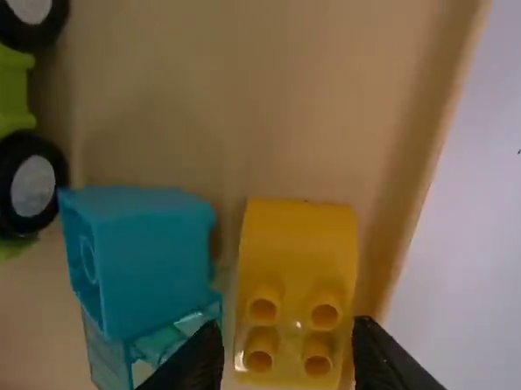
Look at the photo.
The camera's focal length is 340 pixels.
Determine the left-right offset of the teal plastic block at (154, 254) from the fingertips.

left: 3.4 cm

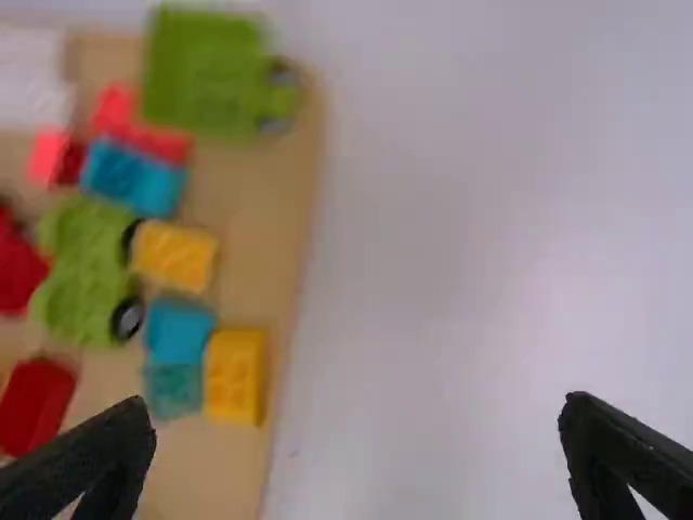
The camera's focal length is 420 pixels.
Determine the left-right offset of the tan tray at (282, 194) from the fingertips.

left: 4.6 cm

